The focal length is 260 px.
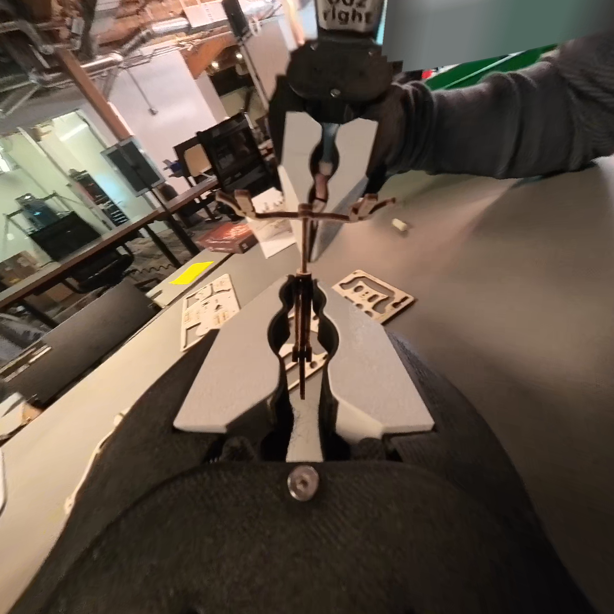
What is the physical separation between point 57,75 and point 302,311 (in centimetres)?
590.4

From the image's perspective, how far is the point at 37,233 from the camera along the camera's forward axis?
2353 mm

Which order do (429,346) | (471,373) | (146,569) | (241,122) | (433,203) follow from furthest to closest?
(241,122) > (433,203) > (429,346) > (471,373) > (146,569)

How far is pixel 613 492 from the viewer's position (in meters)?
0.110

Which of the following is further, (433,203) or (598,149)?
(433,203)

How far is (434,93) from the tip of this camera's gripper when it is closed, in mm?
257

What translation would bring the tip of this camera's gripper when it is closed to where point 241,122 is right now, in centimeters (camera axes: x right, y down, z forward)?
(-49.5, -138.4, 180.6)

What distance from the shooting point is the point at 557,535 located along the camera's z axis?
4.23 inches

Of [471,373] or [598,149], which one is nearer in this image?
[471,373]

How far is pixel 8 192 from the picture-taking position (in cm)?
425.8

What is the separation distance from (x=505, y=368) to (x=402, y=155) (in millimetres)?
222

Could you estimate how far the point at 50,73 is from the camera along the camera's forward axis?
3596mm

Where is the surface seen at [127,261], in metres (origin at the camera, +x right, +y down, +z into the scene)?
(-1.747, -0.440, 2.506)

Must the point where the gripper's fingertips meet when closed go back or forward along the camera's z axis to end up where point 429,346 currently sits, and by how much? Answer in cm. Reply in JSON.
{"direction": "forward", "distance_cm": 4.5}

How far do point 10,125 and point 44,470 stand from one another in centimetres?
638.2

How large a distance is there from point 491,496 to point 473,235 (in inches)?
11.16

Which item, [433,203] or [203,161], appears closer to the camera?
[433,203]

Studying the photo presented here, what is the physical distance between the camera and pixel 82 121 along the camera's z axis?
4709 millimetres

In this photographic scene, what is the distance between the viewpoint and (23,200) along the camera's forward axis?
4368 mm

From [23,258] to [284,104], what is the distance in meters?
6.473

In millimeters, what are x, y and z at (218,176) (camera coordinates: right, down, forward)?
(-688, -1013, 1997)

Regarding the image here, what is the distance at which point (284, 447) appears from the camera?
0.184 m

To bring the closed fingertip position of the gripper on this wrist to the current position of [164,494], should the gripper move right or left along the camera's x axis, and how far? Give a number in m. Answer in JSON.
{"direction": "left", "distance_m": 0.027}

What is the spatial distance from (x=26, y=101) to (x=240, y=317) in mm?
6681

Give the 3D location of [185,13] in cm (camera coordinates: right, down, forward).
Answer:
(-214.2, -518.4, 454.6)

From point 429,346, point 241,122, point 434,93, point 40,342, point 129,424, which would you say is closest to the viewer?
point 129,424

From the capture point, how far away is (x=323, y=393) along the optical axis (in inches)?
7.89
